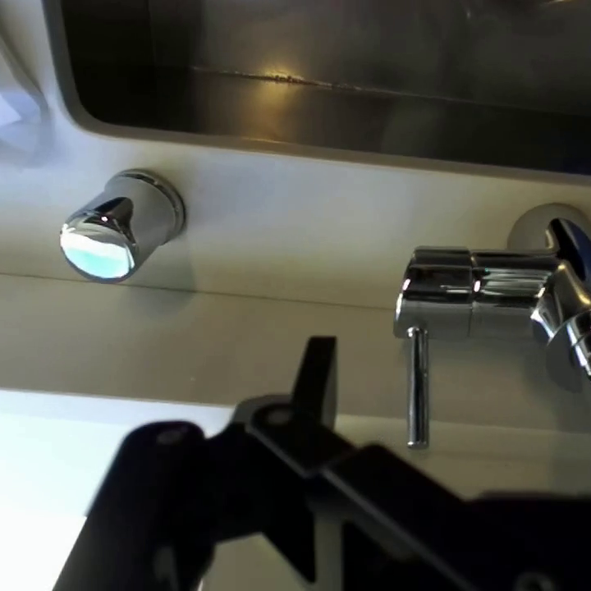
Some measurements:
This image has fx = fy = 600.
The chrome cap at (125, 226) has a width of 1.6 inches.
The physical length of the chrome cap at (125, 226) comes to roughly 2.8 inches.
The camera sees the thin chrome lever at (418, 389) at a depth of 11.2 inches.
